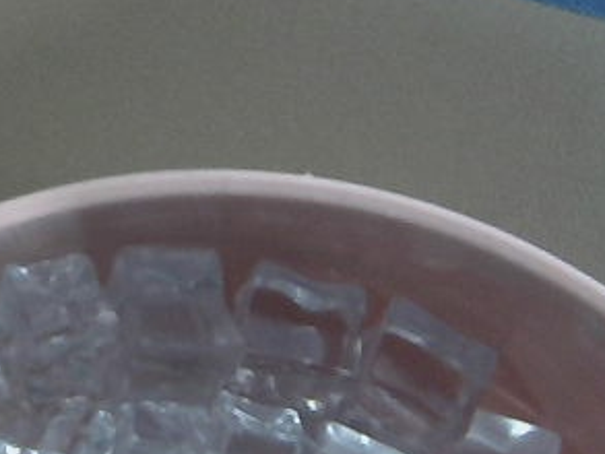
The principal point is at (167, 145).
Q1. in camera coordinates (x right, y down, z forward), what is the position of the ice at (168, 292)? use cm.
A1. (0.0, 2.8, 18.2)

